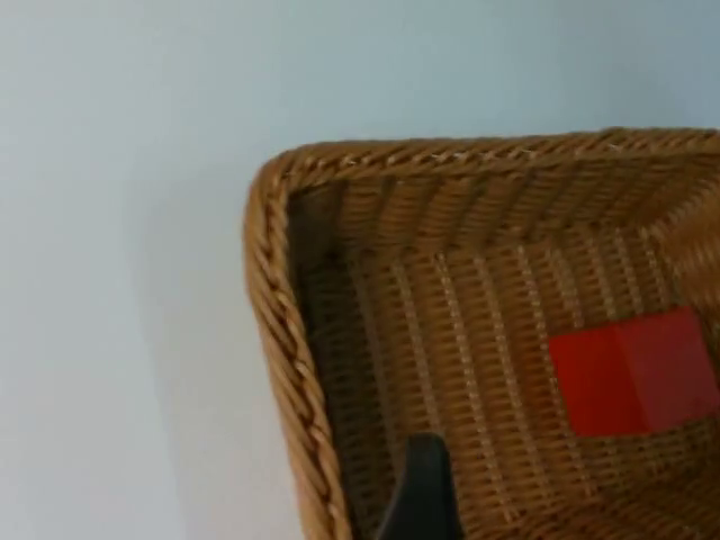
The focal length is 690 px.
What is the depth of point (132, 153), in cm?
29.5
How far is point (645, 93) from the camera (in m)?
0.426
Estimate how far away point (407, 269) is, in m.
0.328
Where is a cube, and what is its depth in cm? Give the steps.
Pixel: (636, 371)
Edges: (623, 322), (650, 433)
Apparent size = √((650 - 623)² + (433 - 322)²) = 114 px
True size ≈ 5.0 cm
Depth = focal length × true size / apparent size = 690 × 5.0 / 114 = 30.3 cm
